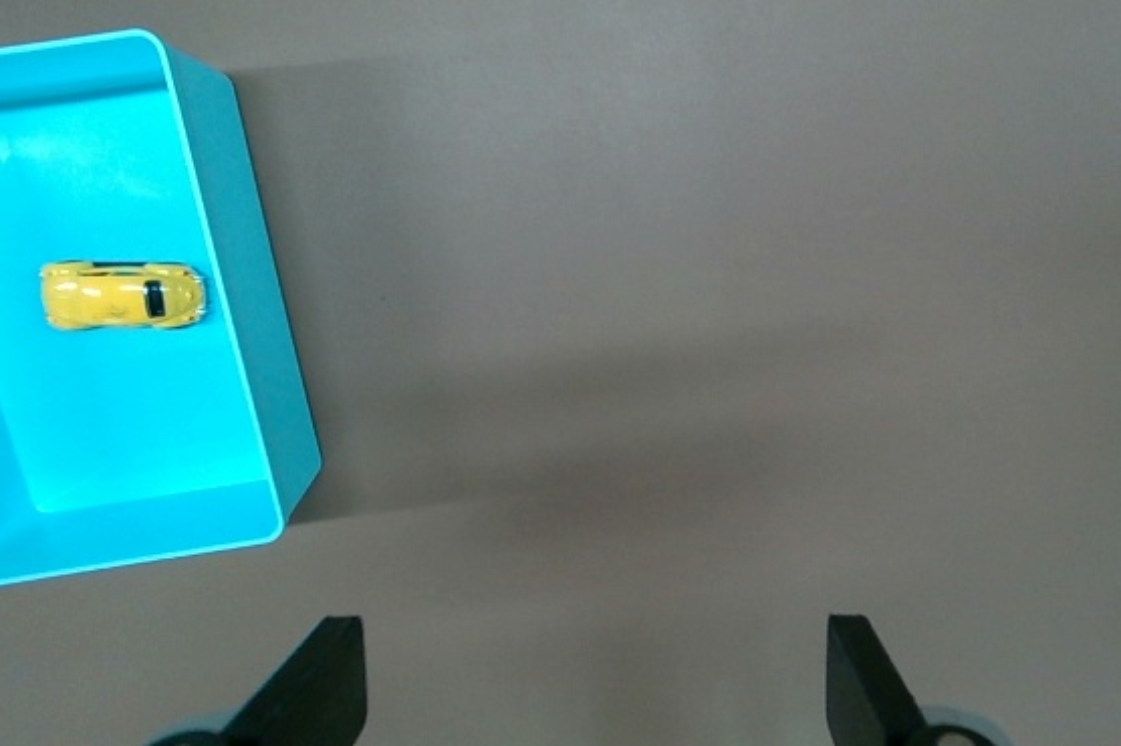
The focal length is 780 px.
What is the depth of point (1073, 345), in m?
0.61
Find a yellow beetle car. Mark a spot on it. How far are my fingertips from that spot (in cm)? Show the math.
Where the fingertips would meet: pixel (598, 628), depth ≈ 16.4 cm
Yellow beetle car: pixel (83, 293), depth ≈ 52.5 cm
Ahead = object depth - fingertip depth = 52.5 - 16.4 = 36.1 cm
Right of the fingertips ≈ -37.2 cm
Down from the fingertips ≈ -8.9 cm
Total distance = √(ahead² + right² + down²) = √(36.1² + (-37.2)² + (-8.9)²) = 52.6 cm
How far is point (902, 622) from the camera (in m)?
0.66
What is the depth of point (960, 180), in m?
0.57
